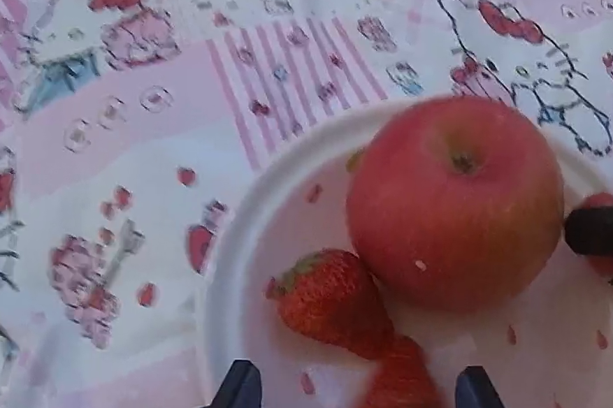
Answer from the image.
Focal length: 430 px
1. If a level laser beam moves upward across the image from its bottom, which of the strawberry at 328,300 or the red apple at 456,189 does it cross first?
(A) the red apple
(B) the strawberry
(B) the strawberry
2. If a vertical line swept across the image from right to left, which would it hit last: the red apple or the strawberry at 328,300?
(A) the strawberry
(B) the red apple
(A) the strawberry
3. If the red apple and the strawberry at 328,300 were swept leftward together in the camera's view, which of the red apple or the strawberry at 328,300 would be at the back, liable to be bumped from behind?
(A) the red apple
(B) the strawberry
(A) the red apple
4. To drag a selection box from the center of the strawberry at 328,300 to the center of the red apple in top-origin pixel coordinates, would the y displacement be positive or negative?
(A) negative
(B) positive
(A) negative
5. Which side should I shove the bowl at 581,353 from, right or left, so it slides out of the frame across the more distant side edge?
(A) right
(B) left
(A) right
